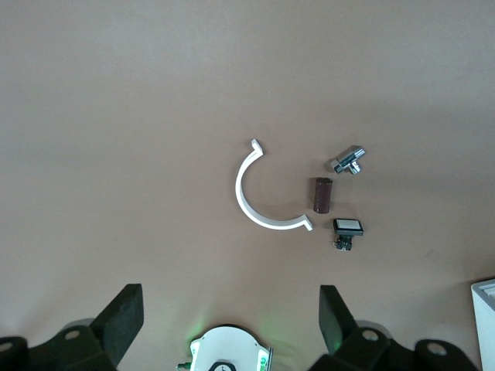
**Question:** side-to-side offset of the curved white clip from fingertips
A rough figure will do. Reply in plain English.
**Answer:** Best guess: 5 cm right.

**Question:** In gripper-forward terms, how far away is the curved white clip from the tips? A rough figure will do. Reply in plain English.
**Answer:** Still 41 cm.

